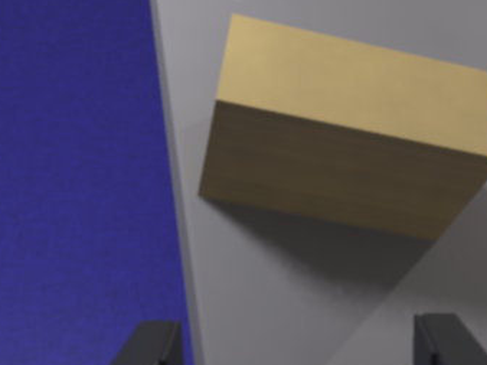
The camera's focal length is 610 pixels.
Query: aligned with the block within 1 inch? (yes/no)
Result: no
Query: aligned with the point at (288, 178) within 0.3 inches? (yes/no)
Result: no
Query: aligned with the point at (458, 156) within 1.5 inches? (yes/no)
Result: no
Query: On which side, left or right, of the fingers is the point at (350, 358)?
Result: right
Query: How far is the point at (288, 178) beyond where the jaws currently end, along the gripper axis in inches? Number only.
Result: 4.2
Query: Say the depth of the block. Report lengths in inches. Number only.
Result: 8.7
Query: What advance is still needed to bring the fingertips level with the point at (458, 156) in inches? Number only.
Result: 3.6
